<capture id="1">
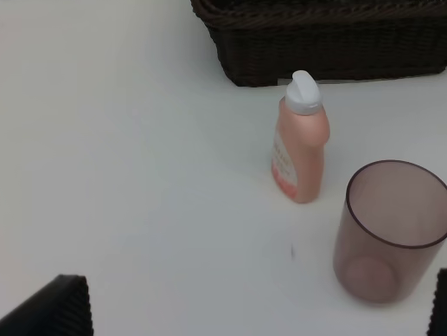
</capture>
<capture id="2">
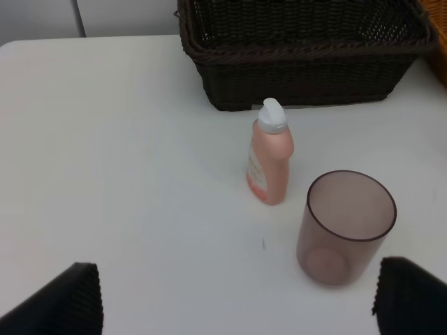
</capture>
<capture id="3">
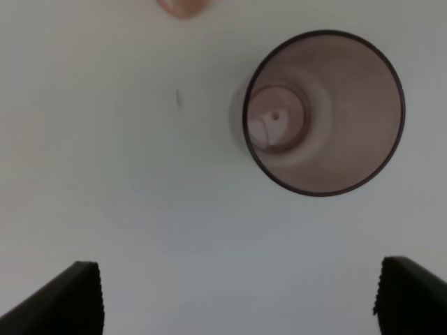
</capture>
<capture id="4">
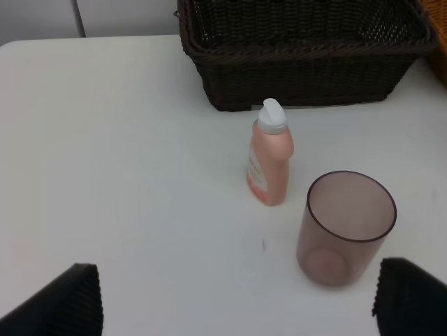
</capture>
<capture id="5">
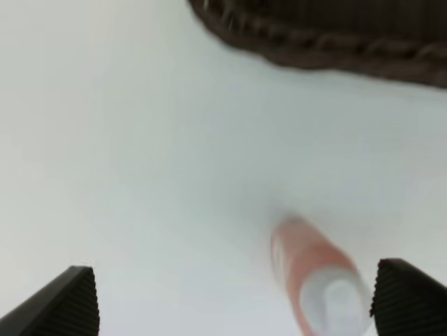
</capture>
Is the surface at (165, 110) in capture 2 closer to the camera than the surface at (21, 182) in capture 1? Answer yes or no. no
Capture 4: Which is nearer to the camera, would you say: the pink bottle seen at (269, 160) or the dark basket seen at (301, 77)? the pink bottle
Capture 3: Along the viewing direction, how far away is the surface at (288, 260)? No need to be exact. 11 inches
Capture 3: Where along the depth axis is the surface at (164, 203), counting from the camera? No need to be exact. 11 inches
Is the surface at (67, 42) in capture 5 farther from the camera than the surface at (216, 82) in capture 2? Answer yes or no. no
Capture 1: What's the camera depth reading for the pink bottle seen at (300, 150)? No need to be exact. 16 inches
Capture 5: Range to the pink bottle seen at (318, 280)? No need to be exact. 7 inches
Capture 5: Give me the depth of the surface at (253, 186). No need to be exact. 11 inches
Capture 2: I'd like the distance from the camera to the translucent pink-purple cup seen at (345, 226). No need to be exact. 16 inches
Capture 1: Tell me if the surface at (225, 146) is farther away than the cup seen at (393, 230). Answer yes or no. yes
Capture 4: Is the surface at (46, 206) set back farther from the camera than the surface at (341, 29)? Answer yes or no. no
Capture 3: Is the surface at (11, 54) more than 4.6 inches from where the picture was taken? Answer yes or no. yes
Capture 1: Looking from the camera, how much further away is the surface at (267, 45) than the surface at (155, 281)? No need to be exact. 3 inches
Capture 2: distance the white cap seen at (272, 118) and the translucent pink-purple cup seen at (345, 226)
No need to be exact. 5 inches
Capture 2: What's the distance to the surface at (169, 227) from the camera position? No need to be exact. 17 inches
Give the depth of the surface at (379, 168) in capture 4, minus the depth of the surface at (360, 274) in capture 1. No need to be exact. 5 inches
